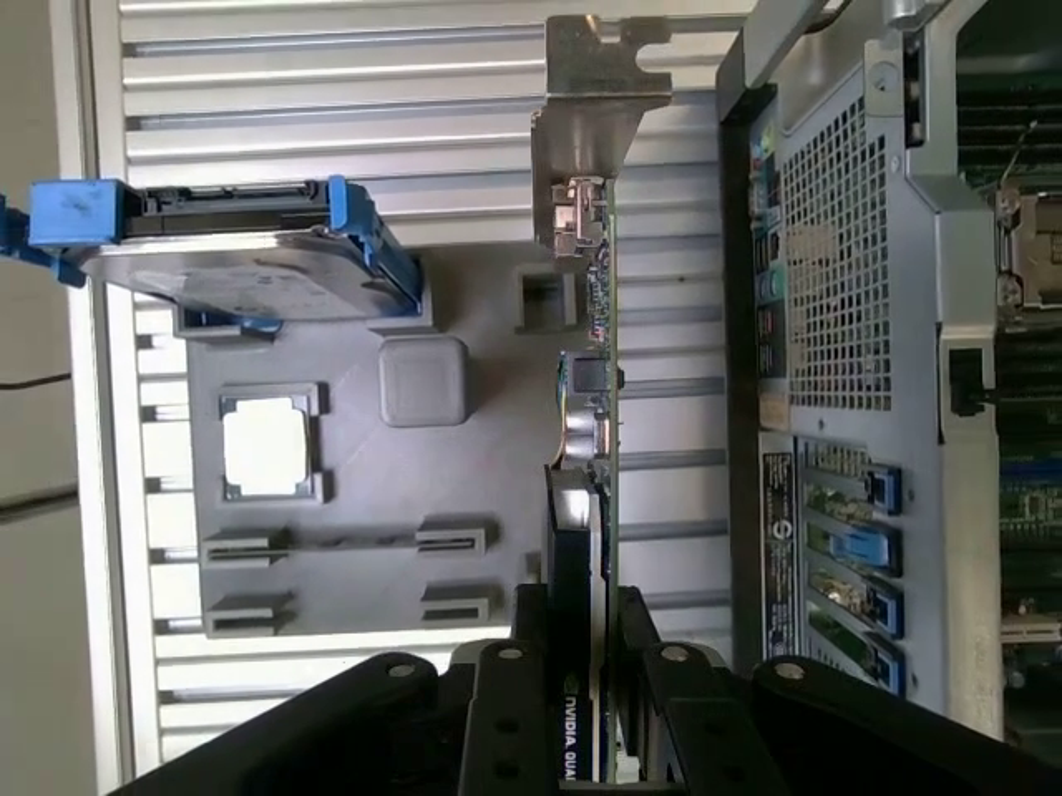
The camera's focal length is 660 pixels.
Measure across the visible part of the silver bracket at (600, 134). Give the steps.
Actual span: about 4.7 cm
Edge pixels: (598, 242), (603, 40)
Span in pixels = sqrt((603 - 598)^2 + (242 - 40)^2) = 202 px
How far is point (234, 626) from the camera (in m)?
0.33
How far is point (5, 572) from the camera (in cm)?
121.6
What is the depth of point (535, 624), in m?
0.14
